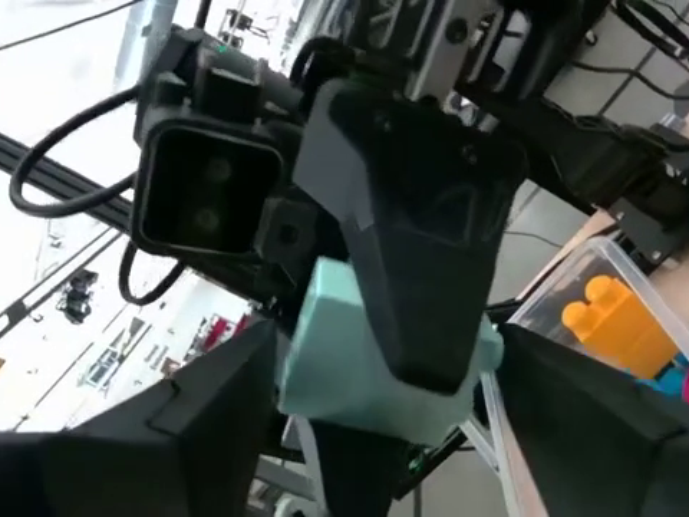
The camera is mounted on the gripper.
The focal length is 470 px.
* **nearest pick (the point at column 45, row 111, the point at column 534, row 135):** point at column 534, row 135
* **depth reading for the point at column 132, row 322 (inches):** 176.0
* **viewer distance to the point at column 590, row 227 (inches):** 27.8
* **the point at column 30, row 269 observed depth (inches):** 141.8
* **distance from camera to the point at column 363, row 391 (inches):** 3.8
